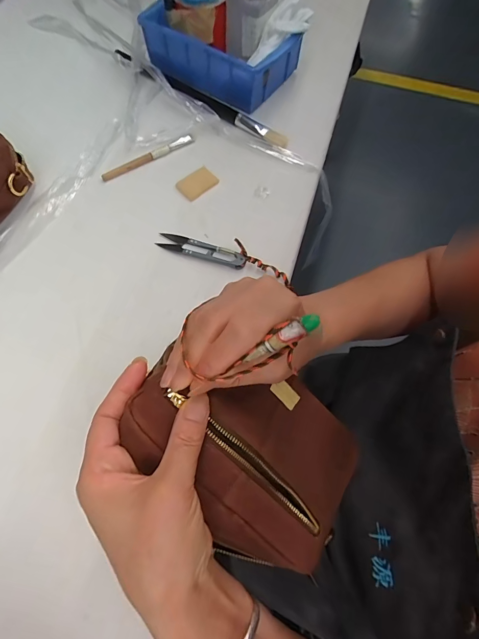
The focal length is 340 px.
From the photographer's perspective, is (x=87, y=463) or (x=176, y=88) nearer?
(x=87, y=463)

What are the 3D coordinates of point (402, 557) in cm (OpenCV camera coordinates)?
(10.9, 15.9, 22.7)

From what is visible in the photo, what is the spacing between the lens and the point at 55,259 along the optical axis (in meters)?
0.382

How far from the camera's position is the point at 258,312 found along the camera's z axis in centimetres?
19.9

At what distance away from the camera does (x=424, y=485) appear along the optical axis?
0.779 feet

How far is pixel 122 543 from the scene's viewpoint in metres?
0.181

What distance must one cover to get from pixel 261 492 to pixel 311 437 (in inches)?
2.41

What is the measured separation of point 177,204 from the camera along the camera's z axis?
0.410m

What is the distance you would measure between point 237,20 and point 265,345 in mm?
489

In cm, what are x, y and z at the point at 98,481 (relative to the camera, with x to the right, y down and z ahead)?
(-8.0, 9.2, 19.2)

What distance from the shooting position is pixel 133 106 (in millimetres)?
468

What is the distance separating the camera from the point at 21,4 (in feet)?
1.880

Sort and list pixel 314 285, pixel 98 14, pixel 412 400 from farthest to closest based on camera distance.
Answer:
pixel 314 285 → pixel 98 14 → pixel 412 400

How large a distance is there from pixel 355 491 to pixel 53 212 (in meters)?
0.432

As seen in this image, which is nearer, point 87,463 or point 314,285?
point 87,463

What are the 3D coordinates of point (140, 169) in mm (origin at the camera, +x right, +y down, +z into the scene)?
(-124, -187, 425)

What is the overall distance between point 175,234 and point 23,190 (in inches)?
6.94

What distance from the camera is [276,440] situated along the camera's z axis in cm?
25.1

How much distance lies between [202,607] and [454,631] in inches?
5.32

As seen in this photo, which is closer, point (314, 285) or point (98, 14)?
point (98, 14)

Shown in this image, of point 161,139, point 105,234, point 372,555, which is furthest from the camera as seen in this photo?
point 161,139

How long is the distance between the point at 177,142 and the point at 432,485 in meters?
0.452

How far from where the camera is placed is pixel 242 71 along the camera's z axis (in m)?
0.422
